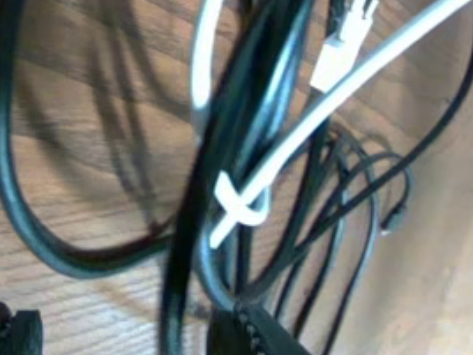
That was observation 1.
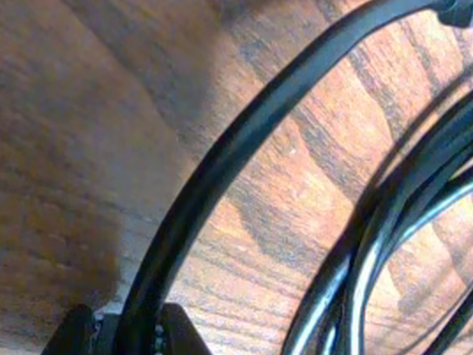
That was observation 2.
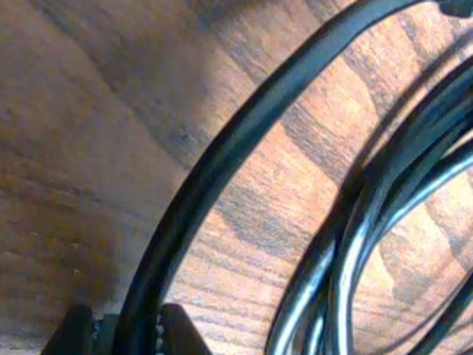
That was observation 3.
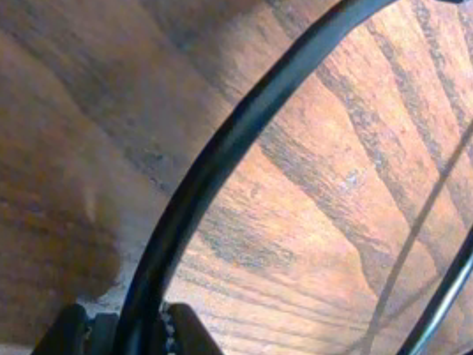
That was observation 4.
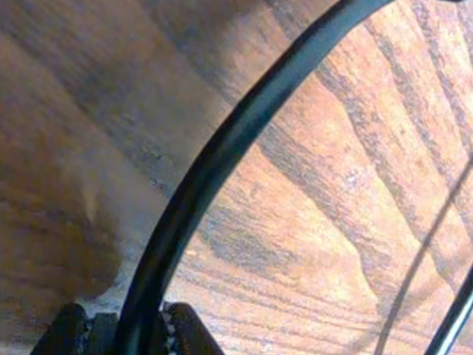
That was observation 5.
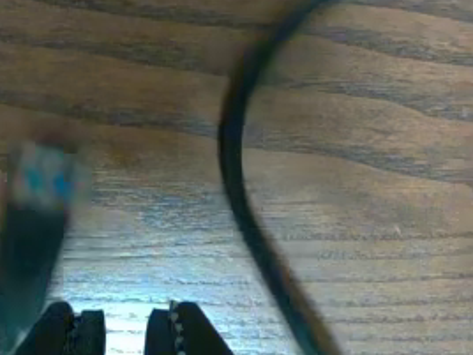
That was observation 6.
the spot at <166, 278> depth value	0.136 meters
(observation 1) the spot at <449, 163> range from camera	0.617 meters
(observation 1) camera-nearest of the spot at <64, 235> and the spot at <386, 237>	the spot at <64, 235>
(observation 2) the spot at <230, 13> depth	0.081 meters
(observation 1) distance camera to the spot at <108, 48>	0.129 meters
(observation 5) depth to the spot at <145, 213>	0.092 meters
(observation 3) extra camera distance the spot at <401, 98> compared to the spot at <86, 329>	0.043 meters
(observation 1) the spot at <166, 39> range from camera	0.148 meters
